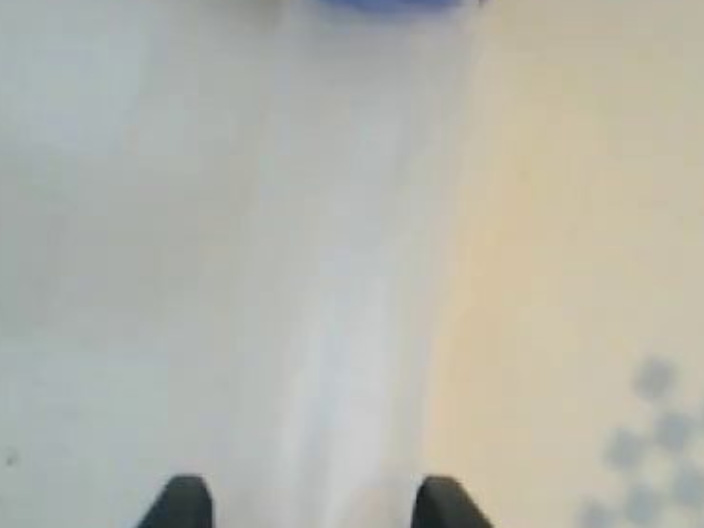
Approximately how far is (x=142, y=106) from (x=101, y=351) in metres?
0.043

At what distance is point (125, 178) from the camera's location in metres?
0.155

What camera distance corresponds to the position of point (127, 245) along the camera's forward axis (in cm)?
15.8

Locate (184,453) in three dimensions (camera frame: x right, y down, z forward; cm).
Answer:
(-3.2, 3.6, 17.4)

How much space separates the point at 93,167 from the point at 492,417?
7.9 centimetres

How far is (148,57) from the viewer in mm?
151

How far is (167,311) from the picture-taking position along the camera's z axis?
165 mm

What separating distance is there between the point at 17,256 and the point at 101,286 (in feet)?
0.048

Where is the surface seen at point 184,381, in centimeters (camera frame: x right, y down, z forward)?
(-3.1, 2.2, 17.0)

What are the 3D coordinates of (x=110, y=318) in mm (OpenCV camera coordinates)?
(-42, 10, 160)

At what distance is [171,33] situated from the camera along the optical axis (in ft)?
0.496

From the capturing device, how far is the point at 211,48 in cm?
15.5

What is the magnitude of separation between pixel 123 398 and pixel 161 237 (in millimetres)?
30

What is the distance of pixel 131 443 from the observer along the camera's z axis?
0.169 m

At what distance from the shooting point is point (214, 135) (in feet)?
0.523

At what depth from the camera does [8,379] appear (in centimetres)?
15.6

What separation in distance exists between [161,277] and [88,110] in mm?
31

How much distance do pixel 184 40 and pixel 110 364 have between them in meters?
0.057
